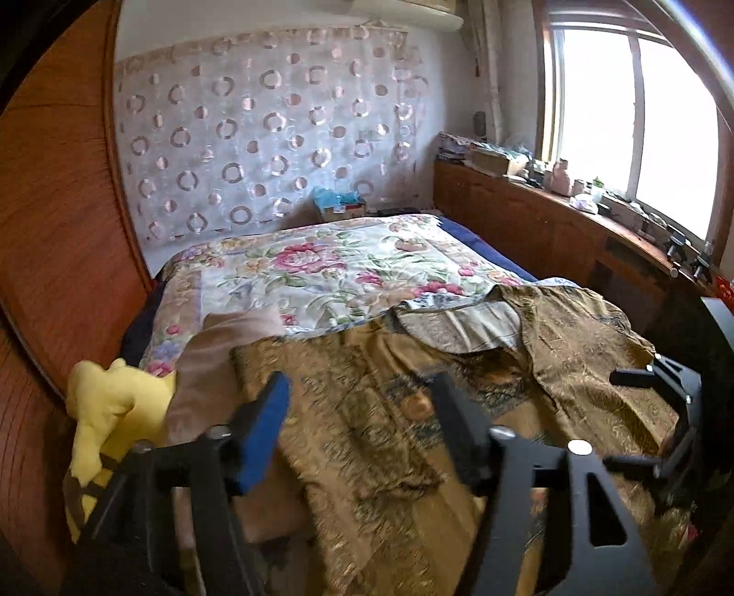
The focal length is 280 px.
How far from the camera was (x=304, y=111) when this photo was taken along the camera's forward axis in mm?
1515

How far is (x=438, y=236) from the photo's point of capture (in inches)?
50.49

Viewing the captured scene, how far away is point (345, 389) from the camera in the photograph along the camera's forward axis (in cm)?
28.3

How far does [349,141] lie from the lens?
174.4 cm

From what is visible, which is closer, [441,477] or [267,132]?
[441,477]

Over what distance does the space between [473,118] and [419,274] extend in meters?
1.945

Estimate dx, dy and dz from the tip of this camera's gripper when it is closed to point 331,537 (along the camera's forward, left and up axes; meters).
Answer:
(0.021, 0.020, -0.126)

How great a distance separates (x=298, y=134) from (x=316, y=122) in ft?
0.473

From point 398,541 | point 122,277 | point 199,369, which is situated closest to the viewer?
point 398,541

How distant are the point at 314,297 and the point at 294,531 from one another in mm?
751

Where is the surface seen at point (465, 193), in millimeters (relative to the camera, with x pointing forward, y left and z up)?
(1844, -763, 840)

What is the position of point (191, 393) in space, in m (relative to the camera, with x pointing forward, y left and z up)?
(0.239, 0.168, -0.083)

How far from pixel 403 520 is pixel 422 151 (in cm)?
231.7

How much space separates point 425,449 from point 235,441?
20.3 centimetres

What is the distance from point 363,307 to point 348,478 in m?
0.637

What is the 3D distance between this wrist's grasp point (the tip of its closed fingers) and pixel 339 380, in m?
0.166

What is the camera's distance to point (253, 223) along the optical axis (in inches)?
71.28

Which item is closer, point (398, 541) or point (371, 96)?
point (398, 541)

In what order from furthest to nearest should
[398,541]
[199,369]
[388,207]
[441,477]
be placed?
[388,207] > [199,369] > [441,477] > [398,541]

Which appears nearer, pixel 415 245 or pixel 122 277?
pixel 122 277

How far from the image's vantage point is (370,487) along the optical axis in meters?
0.196

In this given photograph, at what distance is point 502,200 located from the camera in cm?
155.6

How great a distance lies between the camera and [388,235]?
1281mm

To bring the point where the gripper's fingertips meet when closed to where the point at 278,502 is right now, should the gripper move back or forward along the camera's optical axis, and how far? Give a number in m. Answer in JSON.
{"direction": "forward", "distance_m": 0.035}

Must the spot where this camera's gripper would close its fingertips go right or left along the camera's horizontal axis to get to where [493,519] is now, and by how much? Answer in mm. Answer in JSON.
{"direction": "right", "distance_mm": 28}

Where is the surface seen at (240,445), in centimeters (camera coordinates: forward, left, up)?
(6.6, 3.3, -3.7)

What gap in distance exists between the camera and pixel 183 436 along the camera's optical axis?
203mm
